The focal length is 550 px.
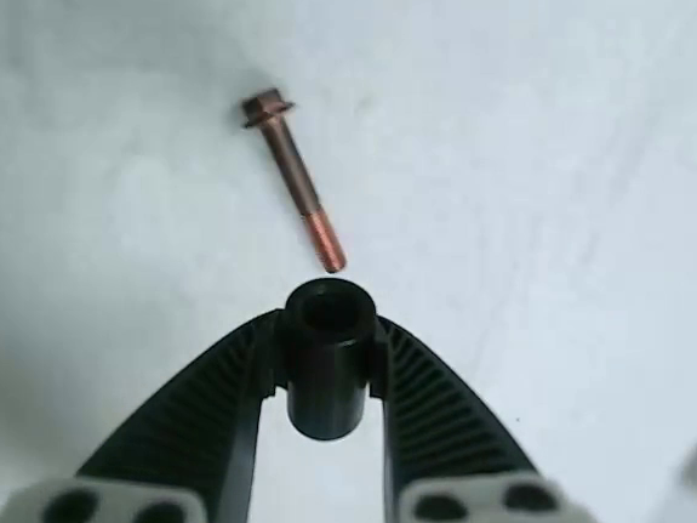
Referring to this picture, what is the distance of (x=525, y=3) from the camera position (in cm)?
19.0

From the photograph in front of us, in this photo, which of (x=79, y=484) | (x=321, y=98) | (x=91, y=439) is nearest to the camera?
(x=79, y=484)

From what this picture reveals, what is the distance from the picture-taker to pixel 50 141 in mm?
203

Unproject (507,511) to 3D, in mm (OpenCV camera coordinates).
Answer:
(21, 34, 75)

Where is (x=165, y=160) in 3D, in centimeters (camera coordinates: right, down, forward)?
(-6.9, -3.8, 20.5)

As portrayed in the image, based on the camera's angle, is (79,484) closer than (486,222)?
Yes

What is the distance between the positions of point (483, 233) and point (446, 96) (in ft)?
0.180

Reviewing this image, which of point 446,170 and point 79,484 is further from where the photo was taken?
point 446,170

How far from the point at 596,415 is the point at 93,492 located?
224 millimetres

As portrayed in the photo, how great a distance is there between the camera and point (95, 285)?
22.1 cm

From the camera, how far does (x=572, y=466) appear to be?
0.825 feet

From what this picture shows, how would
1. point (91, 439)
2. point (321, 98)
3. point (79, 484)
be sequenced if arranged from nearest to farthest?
point (79, 484)
point (321, 98)
point (91, 439)

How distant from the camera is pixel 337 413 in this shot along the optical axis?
5.11 inches

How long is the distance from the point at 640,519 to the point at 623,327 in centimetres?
10.3

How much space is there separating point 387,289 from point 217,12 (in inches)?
4.74

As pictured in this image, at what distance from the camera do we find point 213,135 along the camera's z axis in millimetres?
203

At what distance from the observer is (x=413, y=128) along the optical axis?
0.666 feet

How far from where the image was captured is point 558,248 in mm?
219

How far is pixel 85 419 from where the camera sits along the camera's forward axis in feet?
0.788

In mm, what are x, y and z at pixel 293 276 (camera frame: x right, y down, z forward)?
(-22, 6, 221)

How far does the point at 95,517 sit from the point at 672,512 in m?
0.279

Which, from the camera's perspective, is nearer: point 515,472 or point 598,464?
point 515,472

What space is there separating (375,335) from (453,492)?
0.157ft
